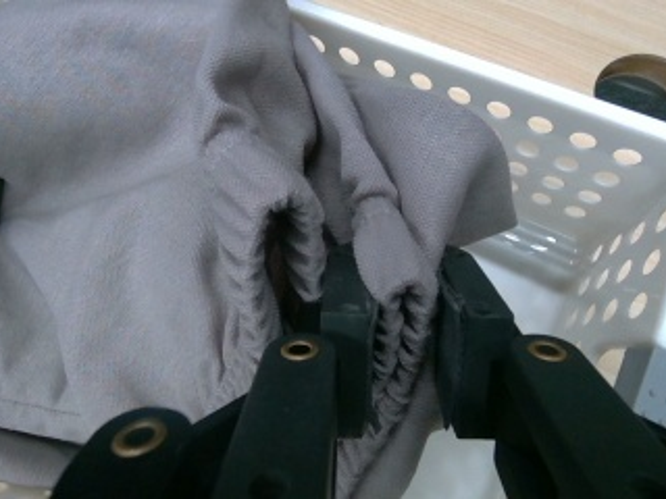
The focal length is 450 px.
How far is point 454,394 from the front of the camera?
0.255ft

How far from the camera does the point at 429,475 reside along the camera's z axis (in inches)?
7.47

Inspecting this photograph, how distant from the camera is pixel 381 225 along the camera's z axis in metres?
0.09

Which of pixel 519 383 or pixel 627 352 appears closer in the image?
pixel 519 383

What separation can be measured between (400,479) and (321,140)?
0.265ft

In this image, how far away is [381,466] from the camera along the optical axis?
0.09 metres

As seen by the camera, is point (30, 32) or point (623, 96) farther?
point (623, 96)

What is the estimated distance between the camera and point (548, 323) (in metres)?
0.20

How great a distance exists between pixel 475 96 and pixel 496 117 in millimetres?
11

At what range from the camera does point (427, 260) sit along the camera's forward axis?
89mm

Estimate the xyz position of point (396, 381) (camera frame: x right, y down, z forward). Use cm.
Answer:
(1.3, 2.6, 8.9)

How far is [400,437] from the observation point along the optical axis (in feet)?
0.30

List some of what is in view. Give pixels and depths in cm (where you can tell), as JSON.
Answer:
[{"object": "dark round disc", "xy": [646, 88], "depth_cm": 22.7}, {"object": "cloth", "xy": [123, 188]}]

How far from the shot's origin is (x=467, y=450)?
0.19 m

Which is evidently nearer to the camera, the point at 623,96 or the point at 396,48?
the point at 396,48

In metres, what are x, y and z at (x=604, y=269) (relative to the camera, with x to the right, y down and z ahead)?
(0.105, 0.008, 0.170)

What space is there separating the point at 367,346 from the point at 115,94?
125mm
